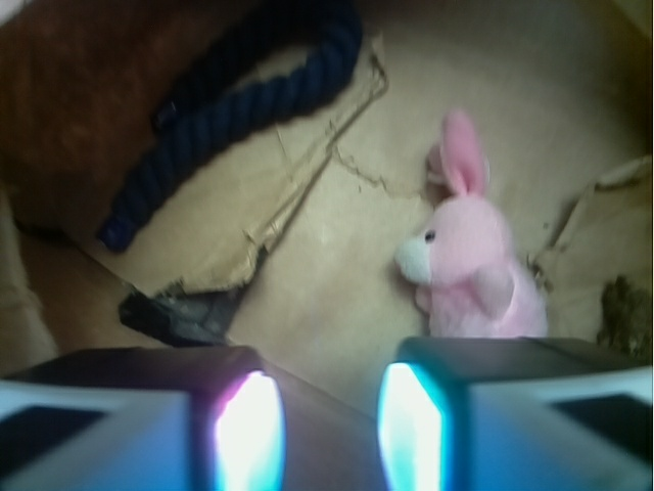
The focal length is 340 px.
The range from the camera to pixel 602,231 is 5.1 in.
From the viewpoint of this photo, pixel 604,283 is 5.0 in away.
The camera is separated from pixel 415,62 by 5.8 in.
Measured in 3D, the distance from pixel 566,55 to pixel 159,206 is 7.6 in.
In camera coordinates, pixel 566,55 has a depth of 5.4 in.
